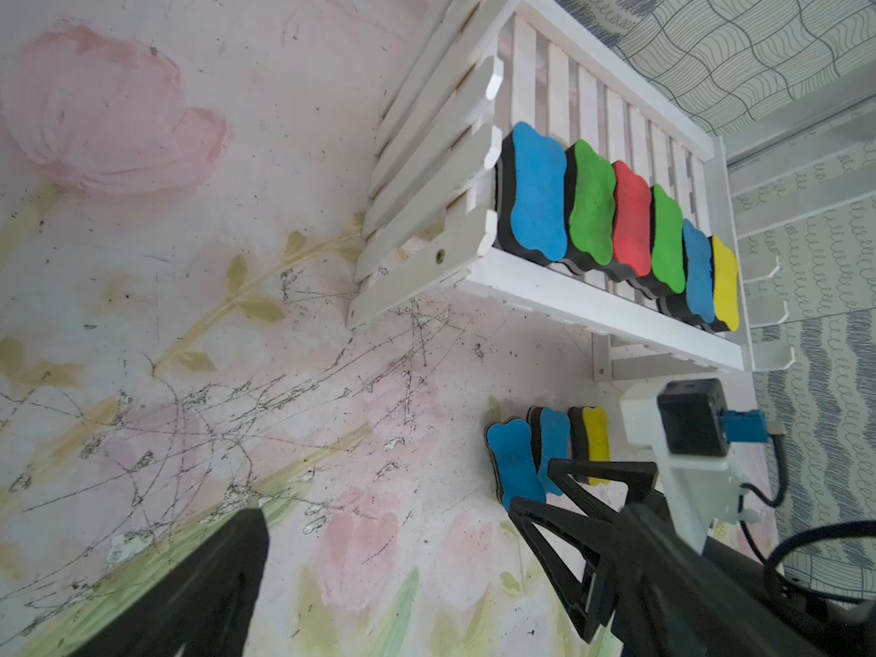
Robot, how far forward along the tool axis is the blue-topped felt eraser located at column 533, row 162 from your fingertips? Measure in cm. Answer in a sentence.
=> In the gripper's forward direction, the gap from the tips to the blue-topped felt eraser located at column 533, row 162 measures 14.8 centimeters.
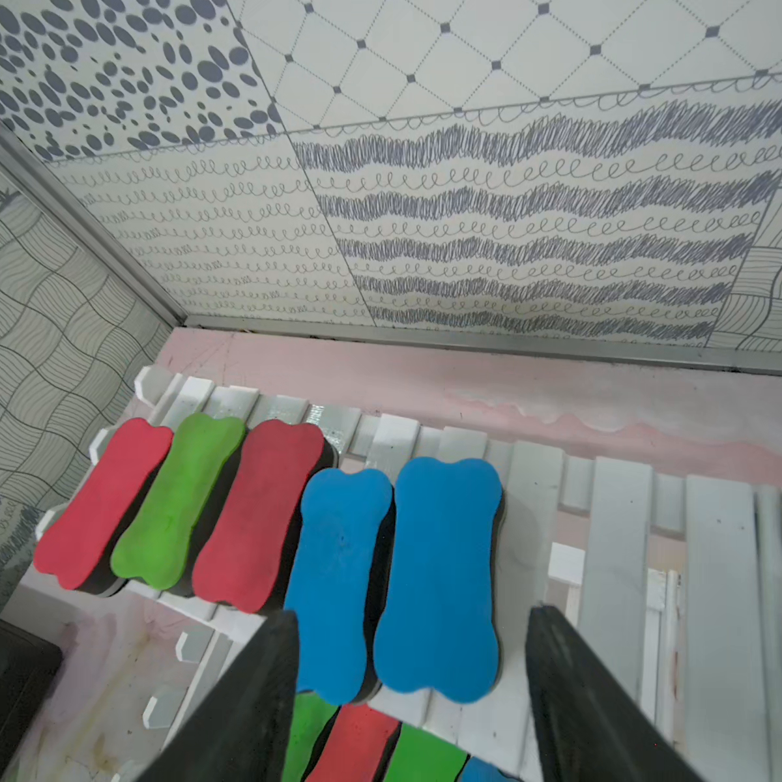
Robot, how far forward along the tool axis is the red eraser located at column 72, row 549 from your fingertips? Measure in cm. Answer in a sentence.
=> In the gripper's forward direction, the gap from the tips to the red eraser located at column 72, row 549 measures 7.3 centimeters.
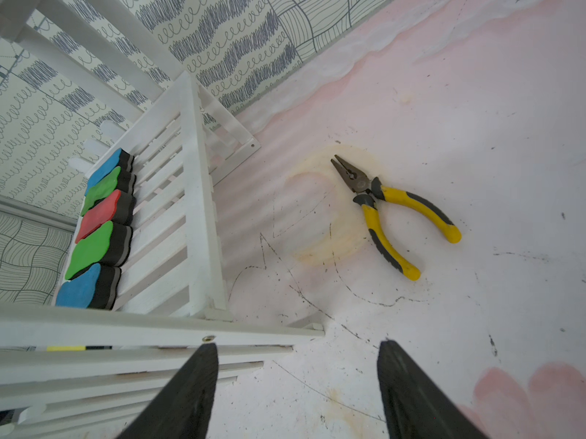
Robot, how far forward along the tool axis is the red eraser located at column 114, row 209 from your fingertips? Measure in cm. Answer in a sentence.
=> In the gripper's forward direction, the gap from the tips to the red eraser located at column 114, row 209 measures 15.6 centimeters.
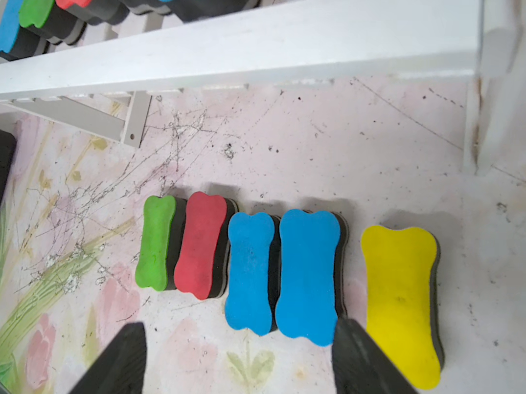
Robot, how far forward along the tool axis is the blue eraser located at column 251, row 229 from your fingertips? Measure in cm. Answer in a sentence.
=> In the gripper's forward direction, the gap from the tips to the blue eraser located at column 251, row 229 measures 11.9 centimeters.
